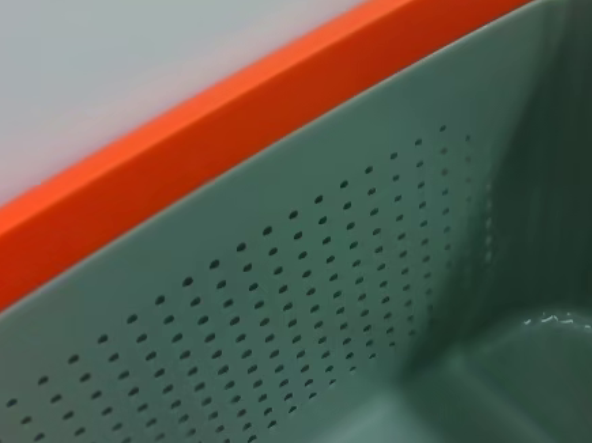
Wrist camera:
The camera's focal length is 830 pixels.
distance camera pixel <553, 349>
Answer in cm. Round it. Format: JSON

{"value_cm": 37}

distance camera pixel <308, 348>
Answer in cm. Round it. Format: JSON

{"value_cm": 32}

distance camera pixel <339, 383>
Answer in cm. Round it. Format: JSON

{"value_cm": 35}

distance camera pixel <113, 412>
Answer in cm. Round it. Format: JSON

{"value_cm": 27}

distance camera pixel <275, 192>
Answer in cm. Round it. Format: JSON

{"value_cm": 26}

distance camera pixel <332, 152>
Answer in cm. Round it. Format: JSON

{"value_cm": 26}

